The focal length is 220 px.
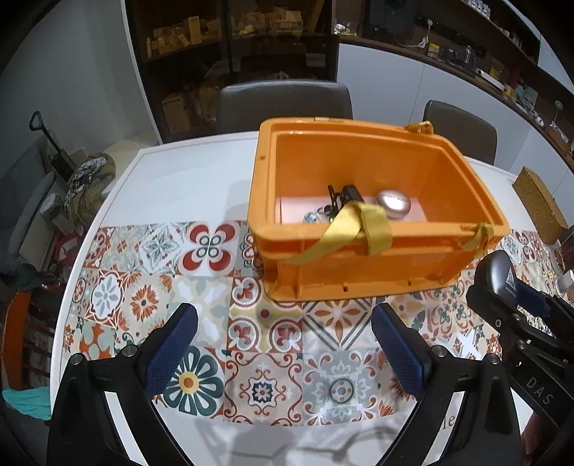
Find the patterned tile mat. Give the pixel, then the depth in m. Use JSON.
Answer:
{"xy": [126, 283], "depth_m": 0.288}

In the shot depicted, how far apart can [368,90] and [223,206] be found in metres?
0.800

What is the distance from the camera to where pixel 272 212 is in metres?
0.181

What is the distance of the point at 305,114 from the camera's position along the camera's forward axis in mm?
526

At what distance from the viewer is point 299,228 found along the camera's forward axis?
156mm

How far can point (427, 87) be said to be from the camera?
0.643m

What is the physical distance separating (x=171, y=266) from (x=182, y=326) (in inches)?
9.72

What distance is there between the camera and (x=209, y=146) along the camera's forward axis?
48.9 centimetres

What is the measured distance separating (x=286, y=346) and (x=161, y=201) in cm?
35.3

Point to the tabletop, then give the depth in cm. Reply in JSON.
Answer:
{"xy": [201, 179], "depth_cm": 41.6}

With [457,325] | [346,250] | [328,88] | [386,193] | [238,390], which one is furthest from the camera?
[328,88]

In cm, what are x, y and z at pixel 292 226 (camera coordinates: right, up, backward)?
(0.6, 1.3, -15.7)

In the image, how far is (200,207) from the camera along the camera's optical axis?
0.370 meters

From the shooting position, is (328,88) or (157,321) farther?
(328,88)

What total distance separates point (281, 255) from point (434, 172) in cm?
30.3

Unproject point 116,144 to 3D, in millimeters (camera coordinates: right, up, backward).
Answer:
(-1193, 710, -1113)

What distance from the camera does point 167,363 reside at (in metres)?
0.074

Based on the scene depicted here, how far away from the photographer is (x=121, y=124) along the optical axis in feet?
3.453

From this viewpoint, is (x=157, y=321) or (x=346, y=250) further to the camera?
(x=157, y=321)
